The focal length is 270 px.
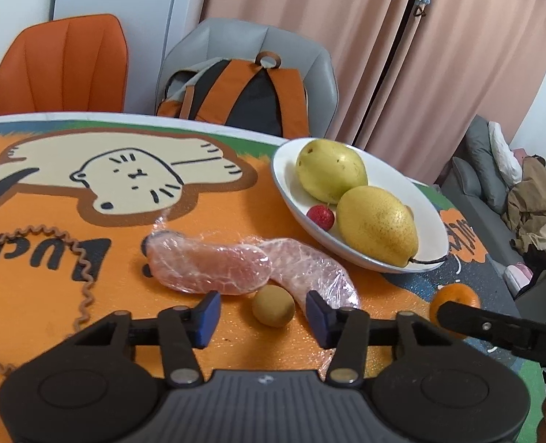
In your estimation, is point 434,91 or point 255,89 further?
point 434,91

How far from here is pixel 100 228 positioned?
7.33 inches

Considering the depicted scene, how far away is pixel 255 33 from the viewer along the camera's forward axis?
0.634m

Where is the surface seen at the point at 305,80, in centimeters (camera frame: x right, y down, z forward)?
(8.6, -37.1, 64.2)

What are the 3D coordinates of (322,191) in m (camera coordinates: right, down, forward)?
(0.047, -0.028, 0.254)

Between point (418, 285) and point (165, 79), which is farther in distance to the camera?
point (165, 79)

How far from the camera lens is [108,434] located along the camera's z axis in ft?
0.111

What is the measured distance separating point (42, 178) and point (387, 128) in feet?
5.379

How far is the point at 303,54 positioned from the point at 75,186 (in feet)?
2.143

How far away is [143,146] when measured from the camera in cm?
28.4

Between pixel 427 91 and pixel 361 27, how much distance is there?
557 mm

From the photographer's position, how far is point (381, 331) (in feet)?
0.296

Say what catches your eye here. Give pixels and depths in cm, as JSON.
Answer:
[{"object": "table", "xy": [48, 281], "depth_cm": 13.8}, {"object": "small brown fruit", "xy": [273, 305], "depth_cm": 16.2}]

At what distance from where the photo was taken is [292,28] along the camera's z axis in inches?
42.69

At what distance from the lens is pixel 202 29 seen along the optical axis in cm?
58.6

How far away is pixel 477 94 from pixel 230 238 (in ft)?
6.653

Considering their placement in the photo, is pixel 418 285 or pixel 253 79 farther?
pixel 253 79

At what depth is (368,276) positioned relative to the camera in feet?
0.758
